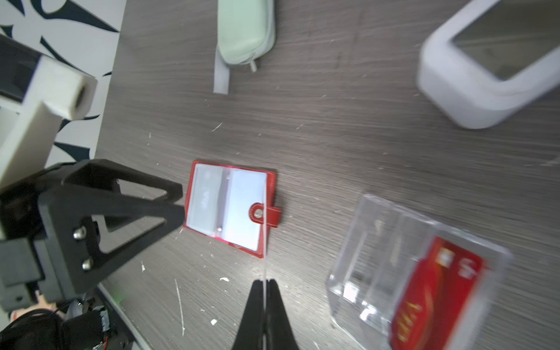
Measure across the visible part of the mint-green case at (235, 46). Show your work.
True size: about 7.7 cm
Endpoints: (216, 45), (271, 48)
Apparent size = sqrt((271 - 216)^2 + (48 - 45)^2) = 55 px
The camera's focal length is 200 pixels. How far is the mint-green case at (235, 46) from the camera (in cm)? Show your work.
Depth = focal length * true size / apparent size = 200 * 7.7 / 55 = 28.0 cm
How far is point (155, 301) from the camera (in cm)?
36.2
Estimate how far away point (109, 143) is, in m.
0.53
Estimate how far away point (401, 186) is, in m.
0.19
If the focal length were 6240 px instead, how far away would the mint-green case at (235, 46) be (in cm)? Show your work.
Depth = focal length * true size / apparent size = 6240 * 7.7 / 55 = 873.6 cm
